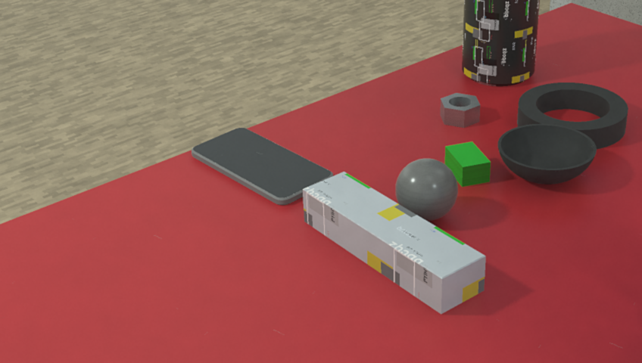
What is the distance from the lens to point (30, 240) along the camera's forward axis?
95.3 cm

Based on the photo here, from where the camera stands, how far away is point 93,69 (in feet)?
9.660

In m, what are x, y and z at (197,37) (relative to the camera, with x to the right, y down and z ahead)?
(-0.368, -0.431, 3.122)

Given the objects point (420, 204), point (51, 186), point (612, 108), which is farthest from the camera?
point (51, 186)

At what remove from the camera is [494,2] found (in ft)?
3.737

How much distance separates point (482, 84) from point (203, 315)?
50.3cm

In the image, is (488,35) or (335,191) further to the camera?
(488,35)

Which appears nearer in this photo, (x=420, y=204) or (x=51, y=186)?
(x=420, y=204)

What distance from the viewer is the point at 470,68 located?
1.197 meters

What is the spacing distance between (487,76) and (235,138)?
0.302 meters

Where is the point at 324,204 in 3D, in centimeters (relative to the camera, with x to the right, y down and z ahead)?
(0.3, 2.0, 92.2)

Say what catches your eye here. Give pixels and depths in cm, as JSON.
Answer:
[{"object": "nut", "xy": [459, 110], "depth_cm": 110.1}]

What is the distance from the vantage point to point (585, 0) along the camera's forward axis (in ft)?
9.135

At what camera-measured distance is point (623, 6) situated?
2.907 m

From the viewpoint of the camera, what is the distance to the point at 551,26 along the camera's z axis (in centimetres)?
134.3

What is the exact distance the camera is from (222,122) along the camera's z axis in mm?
2632

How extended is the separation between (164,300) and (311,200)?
0.535ft

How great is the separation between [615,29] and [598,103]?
0.248 m
